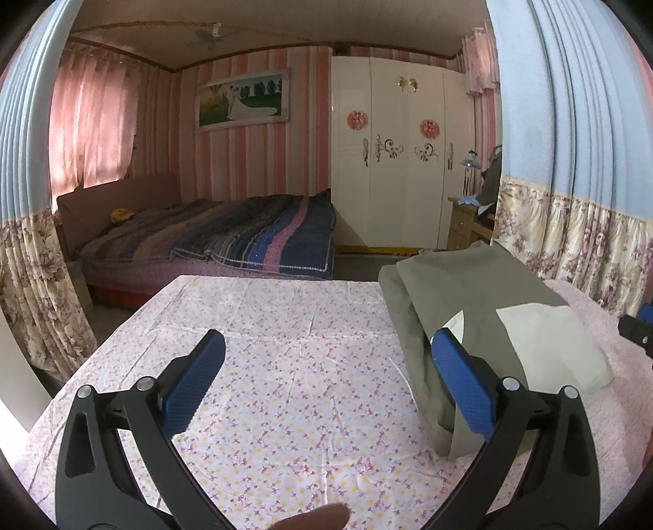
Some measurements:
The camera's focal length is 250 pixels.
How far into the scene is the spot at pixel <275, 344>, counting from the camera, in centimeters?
33.0

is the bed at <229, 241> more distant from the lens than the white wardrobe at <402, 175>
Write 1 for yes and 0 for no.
0

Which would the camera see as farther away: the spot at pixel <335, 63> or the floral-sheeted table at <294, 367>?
spot at pixel <335, 63>

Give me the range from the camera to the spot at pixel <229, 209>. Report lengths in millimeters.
2343

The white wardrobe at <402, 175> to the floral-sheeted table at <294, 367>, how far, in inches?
98.8

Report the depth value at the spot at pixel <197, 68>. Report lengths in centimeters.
244.8

